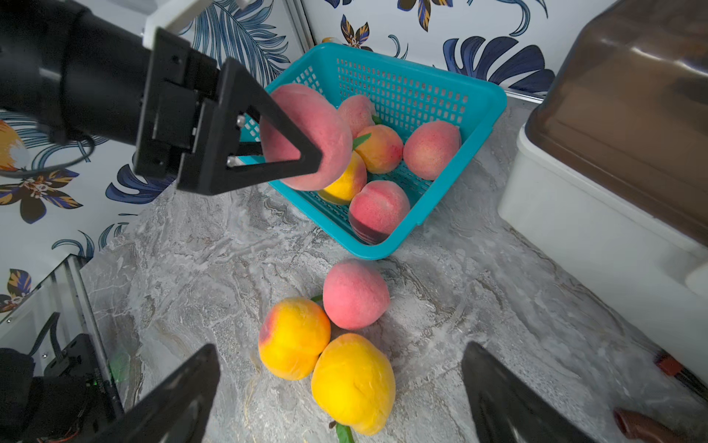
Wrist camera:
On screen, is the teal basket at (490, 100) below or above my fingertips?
above

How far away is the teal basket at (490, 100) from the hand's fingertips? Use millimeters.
about 325mm

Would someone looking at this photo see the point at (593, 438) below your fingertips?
yes

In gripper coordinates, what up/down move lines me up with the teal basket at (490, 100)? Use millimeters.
up by 72mm

